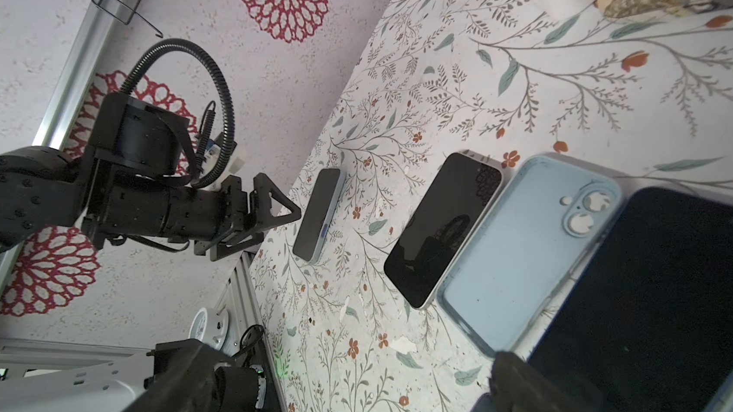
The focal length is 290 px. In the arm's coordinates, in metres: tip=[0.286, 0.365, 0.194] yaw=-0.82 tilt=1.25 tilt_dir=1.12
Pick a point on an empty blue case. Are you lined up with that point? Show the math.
Empty blue case: pixel (526, 246)
Going straight down, the gripper lands at: (552, 401)
Error right in the picture ~ 0.019 m (measured parallel to the ground, though from here the point appears left of the landing spot)
Error up in the picture ~ 0.098 m
Picture right, in the arm's axes = (cos(yaw), sin(yaw)) = (cos(-0.82), sin(-0.82)) = (0.682, -0.731)
Picture up, in the arm's axes = (-sin(yaw), cos(yaw)) = (0.731, 0.682)
Move = error right * picture right + error up * picture up = 0.019 * (0.682, -0.731) + 0.098 * (0.731, 0.682) = (0.085, 0.053) m
Goal = tip + move = (0.286, 0.365) + (0.085, 0.053) = (0.371, 0.418) m
Distance to move = sqrt(0.085**2 + 0.053**2) = 0.100 m
Lined up (within 0.02 m)? 0.100 >= 0.02, so no
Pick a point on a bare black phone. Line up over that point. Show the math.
Bare black phone: pixel (662, 310)
Going straight down, the gripper lands at: (552, 401)
Error right in the picture ~ 0.074 m
Error up in the picture ~ 0.037 m
Picture right, in the arm's axes = (cos(yaw), sin(yaw)) = (cos(-0.82), sin(-0.82)) = (0.682, -0.731)
Picture up, in the arm's axes = (-sin(yaw), cos(yaw)) = (0.731, 0.682)
Move = error right * picture right + error up * picture up = 0.074 * (0.682, -0.731) + 0.037 * (0.731, 0.682) = (0.078, -0.029) m
Goal = tip + move = (0.286, 0.365) + (0.078, -0.029) = (0.364, 0.336) m
Distance to move = sqrt(0.078**2 + (-0.029)**2) = 0.083 m
Lined up before the move (within 0.02 m)? 0.083 >= 0.02, so no
